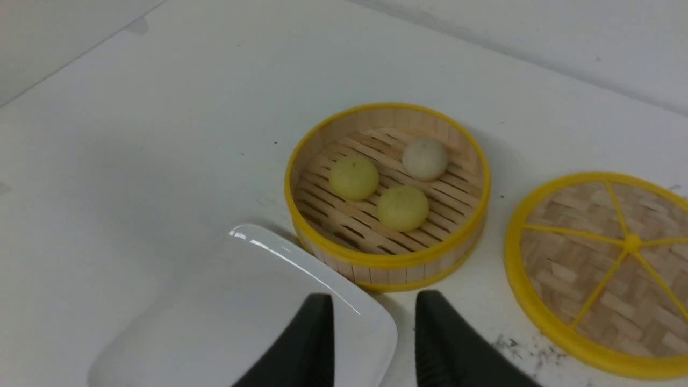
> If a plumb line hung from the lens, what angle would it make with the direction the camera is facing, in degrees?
39 degrees
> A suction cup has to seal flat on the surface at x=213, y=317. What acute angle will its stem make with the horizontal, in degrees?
88 degrees
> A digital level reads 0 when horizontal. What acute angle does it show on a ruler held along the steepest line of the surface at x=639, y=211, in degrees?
9 degrees
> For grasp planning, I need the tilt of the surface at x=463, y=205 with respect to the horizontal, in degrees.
7 degrees
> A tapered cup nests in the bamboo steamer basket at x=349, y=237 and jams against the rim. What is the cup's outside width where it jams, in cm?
21.4 cm
